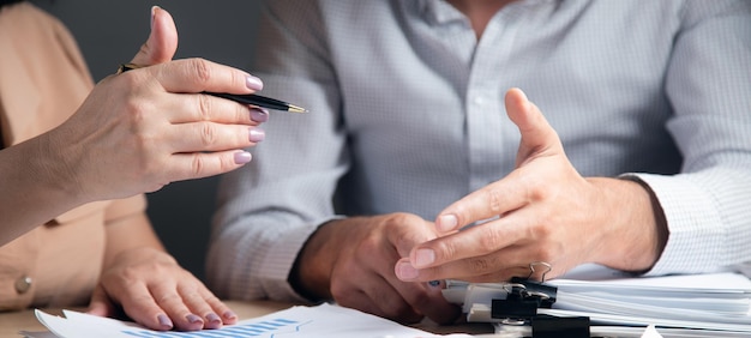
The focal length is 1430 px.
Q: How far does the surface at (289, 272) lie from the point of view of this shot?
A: Approx. 1235 mm.
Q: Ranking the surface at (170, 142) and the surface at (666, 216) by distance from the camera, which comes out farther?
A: The surface at (666, 216).
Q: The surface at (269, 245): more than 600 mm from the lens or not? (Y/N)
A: Y.
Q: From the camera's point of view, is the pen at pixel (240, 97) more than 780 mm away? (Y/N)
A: Y.
